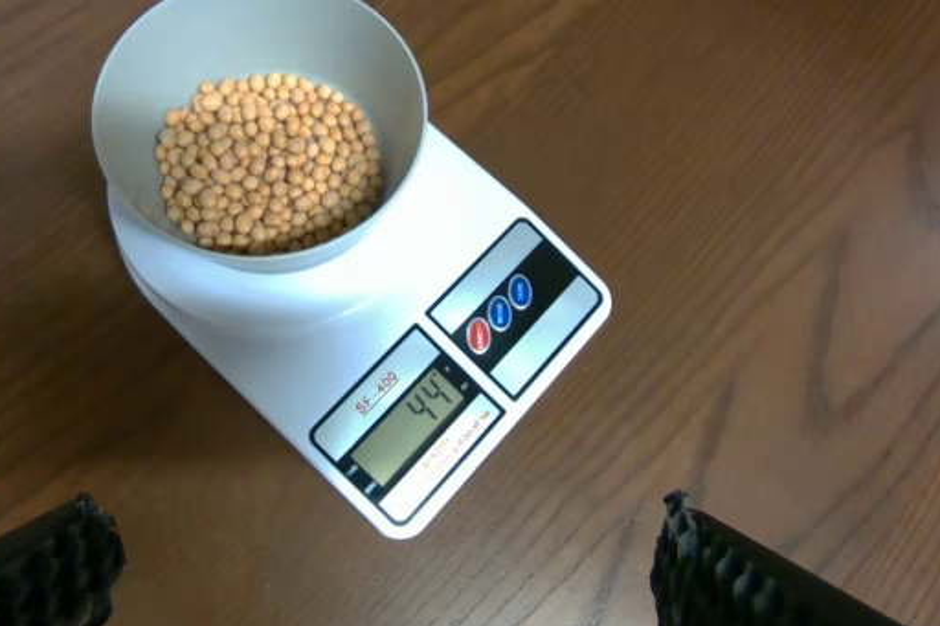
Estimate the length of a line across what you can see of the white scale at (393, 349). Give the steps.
Real size: about 15.0 cm
Edge pixels: (237, 390), (468, 159)
Size in the image = sqrt((468 - 237)^2 + (390 - 159)^2) = 327 px
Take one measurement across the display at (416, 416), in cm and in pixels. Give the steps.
Real size: about 5.1 cm
Edge pixels: (367, 470), (448, 383)
Size in the image = sqrt((448 - 367)^2 + (470 - 383)^2) = 119 px
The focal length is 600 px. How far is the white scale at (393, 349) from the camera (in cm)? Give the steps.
Depth = focal length * real size / size in the image = 600 * 15.0 / 327 = 27.5 cm
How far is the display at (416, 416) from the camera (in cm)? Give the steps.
Depth = focal length * real size / size in the image = 600 * 5.1 / 119 = 25.7 cm
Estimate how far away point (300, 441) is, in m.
0.244
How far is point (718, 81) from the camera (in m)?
0.338
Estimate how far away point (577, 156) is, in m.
0.316
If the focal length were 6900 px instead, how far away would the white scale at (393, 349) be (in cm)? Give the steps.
Depth = focal length * real size / size in the image = 6900 * 15.0 / 327 = 316.5 cm
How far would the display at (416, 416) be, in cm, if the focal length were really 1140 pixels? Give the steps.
Depth = focal length * real size / size in the image = 1140 * 5.1 / 119 = 48.9 cm
